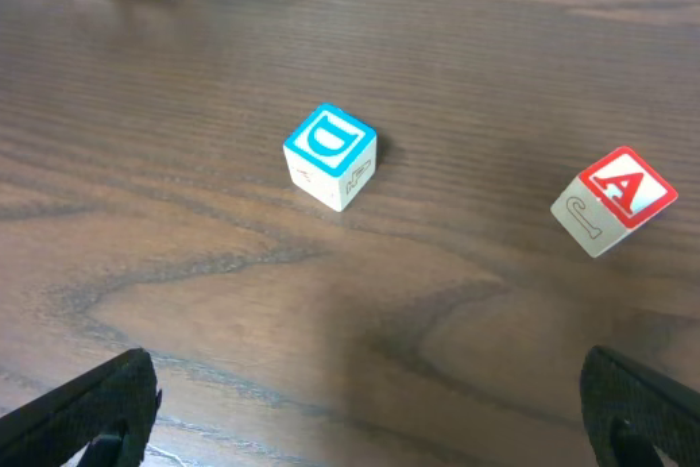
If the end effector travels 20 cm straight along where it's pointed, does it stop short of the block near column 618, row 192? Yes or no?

No.

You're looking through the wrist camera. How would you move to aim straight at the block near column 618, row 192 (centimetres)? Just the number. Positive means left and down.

-10.1, -1.0

